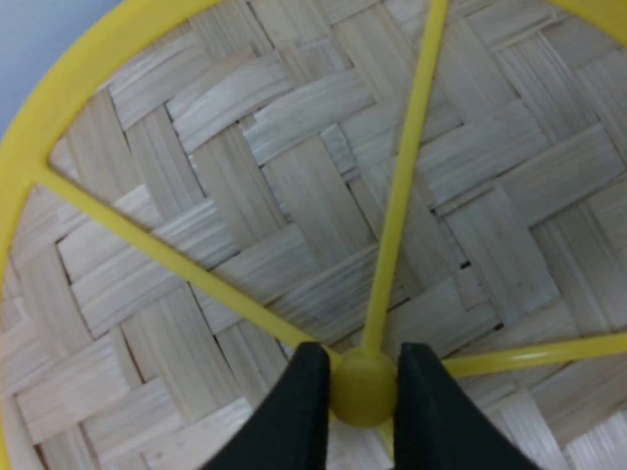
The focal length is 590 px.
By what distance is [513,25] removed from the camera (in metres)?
0.151

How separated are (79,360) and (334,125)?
0.086 metres

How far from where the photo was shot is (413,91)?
149 millimetres

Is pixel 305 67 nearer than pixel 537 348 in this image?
No

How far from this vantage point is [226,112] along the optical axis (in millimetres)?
154

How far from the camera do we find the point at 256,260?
144 millimetres

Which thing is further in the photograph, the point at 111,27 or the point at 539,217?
the point at 111,27

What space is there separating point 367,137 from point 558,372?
0.072 meters

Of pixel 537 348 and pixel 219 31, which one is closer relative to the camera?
pixel 537 348

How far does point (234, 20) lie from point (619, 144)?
0.343 ft

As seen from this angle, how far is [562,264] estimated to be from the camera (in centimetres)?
13.6

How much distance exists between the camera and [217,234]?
0.484ft

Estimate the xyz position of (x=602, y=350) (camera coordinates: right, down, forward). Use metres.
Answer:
(0.066, 0.027, 0.132)

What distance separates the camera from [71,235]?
156 millimetres

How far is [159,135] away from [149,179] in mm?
12

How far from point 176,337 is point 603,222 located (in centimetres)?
10.6

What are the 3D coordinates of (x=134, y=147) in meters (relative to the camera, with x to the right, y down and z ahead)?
(-0.046, -0.023, 0.158)

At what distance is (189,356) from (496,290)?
2.91 inches

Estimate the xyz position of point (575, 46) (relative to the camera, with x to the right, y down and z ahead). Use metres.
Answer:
(0.067, -0.048, 0.149)

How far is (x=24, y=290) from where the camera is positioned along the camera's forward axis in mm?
157

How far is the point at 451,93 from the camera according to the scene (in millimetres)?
149
